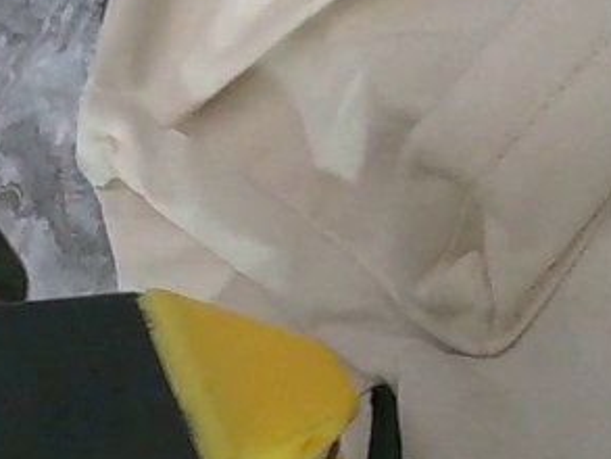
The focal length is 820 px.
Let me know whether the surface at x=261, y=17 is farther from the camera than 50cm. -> No.
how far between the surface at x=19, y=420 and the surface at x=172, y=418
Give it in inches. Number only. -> 0.9
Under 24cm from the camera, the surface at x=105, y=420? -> Yes.
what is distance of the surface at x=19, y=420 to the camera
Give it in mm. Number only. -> 117
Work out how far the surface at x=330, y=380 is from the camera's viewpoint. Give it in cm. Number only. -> 14.2
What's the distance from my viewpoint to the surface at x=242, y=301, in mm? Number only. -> 280
